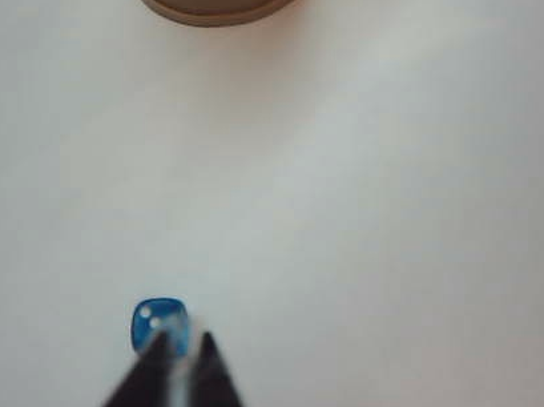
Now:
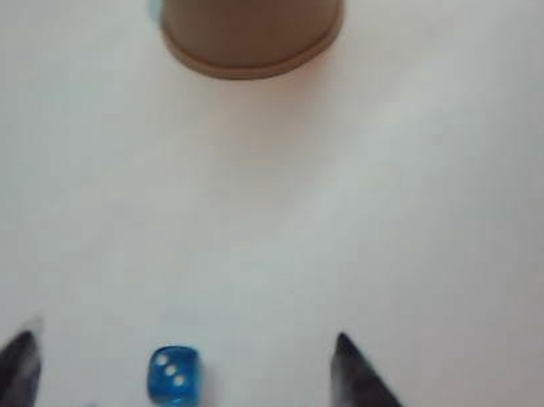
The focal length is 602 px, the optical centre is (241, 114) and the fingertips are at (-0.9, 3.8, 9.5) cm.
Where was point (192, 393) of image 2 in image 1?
[177, 343]
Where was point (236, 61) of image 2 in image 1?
[212, 8]
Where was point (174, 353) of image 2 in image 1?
[158, 305]
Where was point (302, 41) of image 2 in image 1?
out of view
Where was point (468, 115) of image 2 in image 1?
[456, 50]
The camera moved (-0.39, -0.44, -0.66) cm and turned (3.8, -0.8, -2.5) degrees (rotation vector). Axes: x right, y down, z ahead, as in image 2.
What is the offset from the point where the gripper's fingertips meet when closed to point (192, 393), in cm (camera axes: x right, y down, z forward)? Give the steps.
In image 1: (177, 343)
Lens distortion: small
Corrected for the turn = (177, 343) rotated by (-3.8, 0.8, 2.5) degrees = (173, 387)
Disparity in x = 173 - 192 = -19 px
Pixels from centre = 173 - 241 = -68 px
Depth = (focal length * move right - pixels from centre * move ahead) / disparity = (602 * (-0.39) - (-68) * (-0.66)) / (-19) = (-234.78 - 44.88) / (-19) = -279.66 / (-19) = 14.7 cm
Right of the camera = (x - centre x) * depth / focal length = (192 - 241) * 14.7 / 602 = -1.2 cm
Down from the camera = (y - centre y) * depth / focal length = (393 - 114) * 14.7 / 602 = 6.8 cm
From the fingertips = (right, down, depth) - fingertips = (-1.2, 6.8, 14.7) - (-0.9, 3.8, 9.5) = (-0.3, 3.0, 5.2) cm
Between the fingers? no
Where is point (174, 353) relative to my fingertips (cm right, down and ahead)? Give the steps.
In image 1: (158, 305)
Lens distortion: small
Corrected for the turn = (158, 305) rotated by (-3.8, 0.8, 2.5) degrees = (155, 346)
Disparity in x = 155 - 174 = -19 px
Pixels from centre = 155 - 241 = -86 px
Depth = (focal length * move right - pixels from centre * move ahead) / disparity = (602 * (-0.39) - (-86) * (-0.66)) / (-19) = (-234.78 - 56.76) / (-19) = -291.54 / (-19) = 15.3 cm
Right of the camera = (x - centre x) * depth / focal length = (174 - 241) * 15.3 / 602 = -1.7 cm
Down from the camera = (y - centre y) * depth / focal length = (353 - 114) * 15.3 / 602 = 6.1 cm
From the fingertips = (right, down, depth) - fingertips = (-1.7, 6.1, 15.3) - (-0.9, 3.8, 9.5) = (-0.8, 2.3, 5.8) cm
Between the fingers? no
